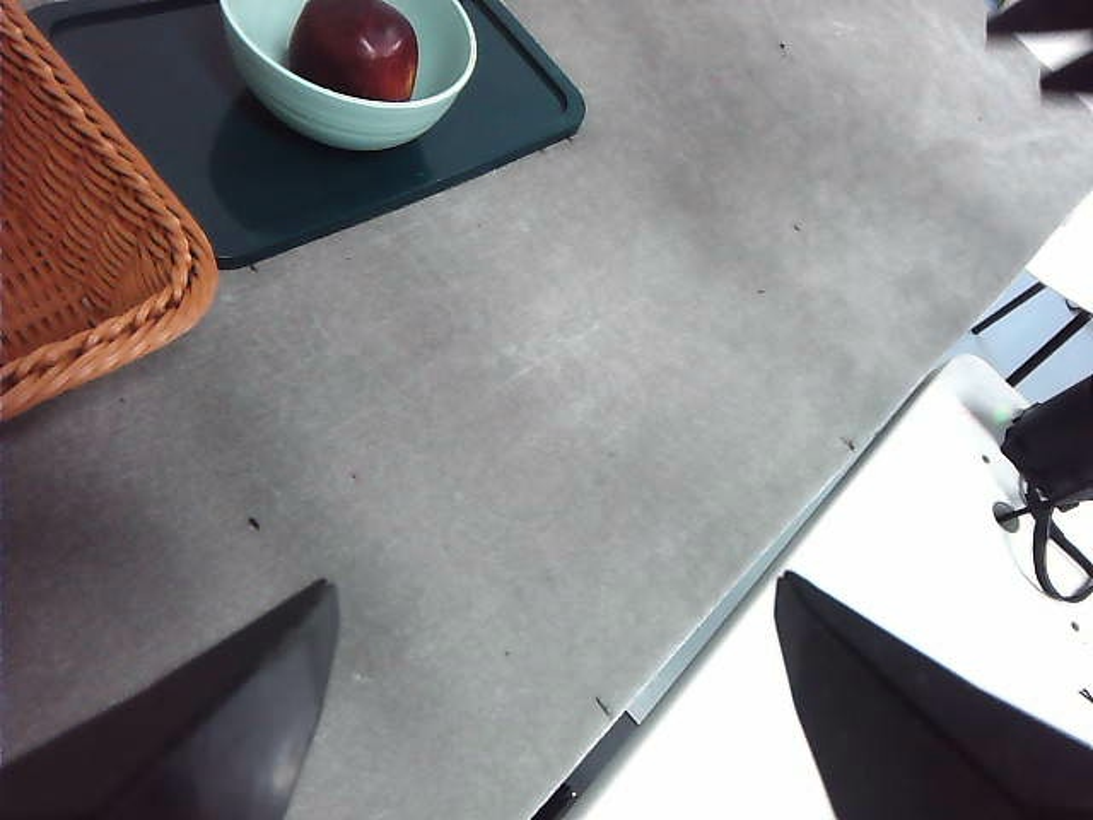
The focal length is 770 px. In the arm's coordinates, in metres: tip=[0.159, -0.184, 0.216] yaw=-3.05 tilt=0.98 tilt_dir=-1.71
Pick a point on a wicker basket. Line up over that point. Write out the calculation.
Wicker basket: pixel (75, 257)
Going straight down, the gripper lands at: (381, 779)
Offset right in the picture ≈ -0.147 m
Offset up in the picture ≈ 0.175 m
Picture right, in the arm's axes = (cos(yaw), sin(yaw)) = (cos(-3.05), sin(-3.05)) = (-0.996, -0.091)
Picture up, in the arm's axes = (-sin(yaw), cos(yaw)) = (0.091, -0.996)
Move = offset right · picture right + offset up · picture up = -0.147 · (-0.996, -0.091) + 0.175 · (0.091, -0.996) = (0.162, -0.161) m
Target = tip + move = (0.159, -0.184) + (0.162, -0.161) = (0.321, -0.345) m
Length of the move = √(0.162² + (-0.161)²) = 0.228 m
Lined up to begin with (within 0.02 m)? 0.228 ≥ 0.02, so no
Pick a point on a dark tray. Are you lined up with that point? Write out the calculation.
Dark tray: pixel (257, 171)
Going straight down, the gripper lands at: (381, 779)
Offset right in the picture ≈ -0.096 m
Offset up in the picture ≈ 0.259 m
Picture right, in the arm's axes = (cos(yaw), sin(yaw)) = (cos(-3.05), sin(-3.05)) = (-0.996, -0.091)
Picture up, in the arm's axes = (-sin(yaw), cos(yaw)) = (0.091, -0.996)
Move = offset right · picture right + offset up · picture up = -0.096 · (-0.996, -0.091) + 0.259 · (0.091, -0.996) = (0.119, -0.249) m
Target = tip + move = (0.159, -0.184) + (0.119, -0.249) = (0.278, -0.433) m
Length of the move = √(0.119² + (-0.249)²) = 0.276 m
Lined up (within 0.02 m)? 0.276 ≥ 0.02, so no
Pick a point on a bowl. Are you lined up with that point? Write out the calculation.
Bowl: pixel (352, 108)
Going straight down, the gripper lands at: (381, 779)
Offset right in the picture ≈ -0.057 m
Offset up in the picture ≈ 0.258 m
Picture right, in the arm's axes = (cos(yaw), sin(yaw)) = (cos(-3.05), sin(-3.05)) = (-0.996, -0.091)
Picture up, in the arm's axes = (-sin(yaw), cos(yaw)) = (0.091, -0.996)
Move = offset right · picture right + offset up · picture up = -0.057 · (-0.996, -0.091) + 0.258 · (0.091, -0.996) = (0.080, -0.252) m
Target = tip + move = (0.159, -0.184) + (0.080, -0.252) = (0.239, -0.436) m
Length of the move = √(0.080² + (-0.252)²) = 0.264 m
Lined up (within 0.02 m)? 0.264 ≥ 0.02, so no
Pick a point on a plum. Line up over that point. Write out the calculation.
Plum: pixel (356, 46)
Going straight down, the gripper lands at: (381, 779)
Offset right in the picture ≈ -0.061 m
Offset up in the picture ≈ 0.298 m
Picture right, in the arm's axes = (cos(yaw), sin(yaw)) = (cos(-3.05), sin(-3.05)) = (-0.996, -0.091)
Picture up, in the arm's axes = (-sin(yaw), cos(yaw)) = (0.091, -0.996)
Move = offset right · picture right + offset up · picture up = -0.061 · (-0.996, -0.091) + 0.298 · (0.091, -0.996) = (0.088, -0.291) m
Target = tip + move = (0.159, -0.184) + (0.088, -0.291) = (0.247, -0.475) m
Length of the move = √(0.088² + (-0.291)²) = 0.304 m
Lined up to begin with (within 0.02 m)? 0.304 ≥ 0.02, so no
